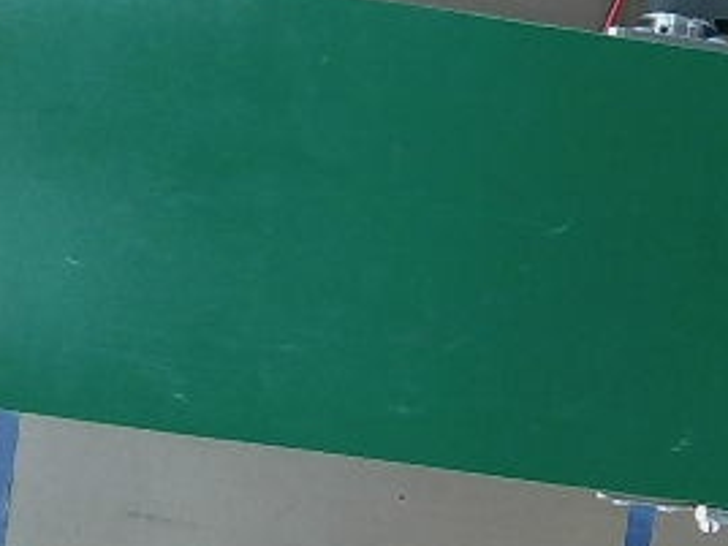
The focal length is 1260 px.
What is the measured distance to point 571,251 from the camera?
1.334ft

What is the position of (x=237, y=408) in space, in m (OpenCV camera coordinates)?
(-0.040, 0.044, 0.421)

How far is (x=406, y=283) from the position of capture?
0.414m

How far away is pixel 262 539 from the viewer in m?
0.490

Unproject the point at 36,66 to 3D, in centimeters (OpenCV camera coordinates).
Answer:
(-10.3, -6.6, 42.8)

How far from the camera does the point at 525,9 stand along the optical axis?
0.477 metres

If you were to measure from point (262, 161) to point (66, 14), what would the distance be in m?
0.077

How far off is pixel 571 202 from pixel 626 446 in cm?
8.2

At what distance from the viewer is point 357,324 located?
41.6 centimetres

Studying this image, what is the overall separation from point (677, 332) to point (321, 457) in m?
0.154

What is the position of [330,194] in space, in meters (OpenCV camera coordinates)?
(-0.010, -0.025, 0.417)

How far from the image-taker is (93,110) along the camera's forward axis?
426 millimetres

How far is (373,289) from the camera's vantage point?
16.34 inches

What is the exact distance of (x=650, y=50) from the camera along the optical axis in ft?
1.317

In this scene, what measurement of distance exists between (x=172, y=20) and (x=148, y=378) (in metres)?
0.116

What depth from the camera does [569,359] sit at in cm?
40.7

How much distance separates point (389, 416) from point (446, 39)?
0.124 m

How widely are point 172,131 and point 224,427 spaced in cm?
9.7
